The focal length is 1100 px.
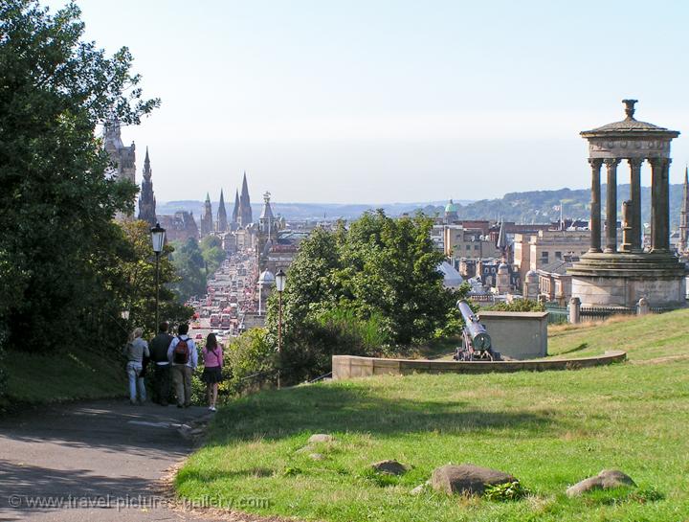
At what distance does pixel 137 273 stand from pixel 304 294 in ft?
30.6

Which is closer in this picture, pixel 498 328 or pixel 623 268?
pixel 498 328

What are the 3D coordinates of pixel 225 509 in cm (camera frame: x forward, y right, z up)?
(919, -99, -206)

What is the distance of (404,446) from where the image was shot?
11.4m

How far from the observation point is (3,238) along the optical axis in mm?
15766

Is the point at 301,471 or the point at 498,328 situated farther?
the point at 498,328

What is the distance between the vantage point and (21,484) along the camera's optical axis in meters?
10.0

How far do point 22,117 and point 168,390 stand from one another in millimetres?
5012

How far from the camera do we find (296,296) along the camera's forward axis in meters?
46.0

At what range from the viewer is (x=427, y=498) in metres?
8.74

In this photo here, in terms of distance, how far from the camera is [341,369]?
21062mm

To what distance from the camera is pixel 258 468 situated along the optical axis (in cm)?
1057

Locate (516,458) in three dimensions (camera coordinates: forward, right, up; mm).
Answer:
(10523, 1639, -1881)

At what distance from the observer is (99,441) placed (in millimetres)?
13211

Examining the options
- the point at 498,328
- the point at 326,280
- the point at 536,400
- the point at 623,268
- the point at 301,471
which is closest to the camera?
the point at 301,471

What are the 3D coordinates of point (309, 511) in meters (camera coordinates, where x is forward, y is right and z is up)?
(8.62, -0.27, -1.96)

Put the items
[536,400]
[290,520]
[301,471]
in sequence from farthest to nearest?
1. [536,400]
2. [301,471]
3. [290,520]

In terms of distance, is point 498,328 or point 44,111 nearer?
point 44,111

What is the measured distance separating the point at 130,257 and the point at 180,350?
16.8m

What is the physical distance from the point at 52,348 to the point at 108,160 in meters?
4.55

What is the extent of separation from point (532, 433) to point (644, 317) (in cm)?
1929

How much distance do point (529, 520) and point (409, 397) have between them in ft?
27.2

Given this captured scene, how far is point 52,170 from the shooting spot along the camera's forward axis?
16.1m
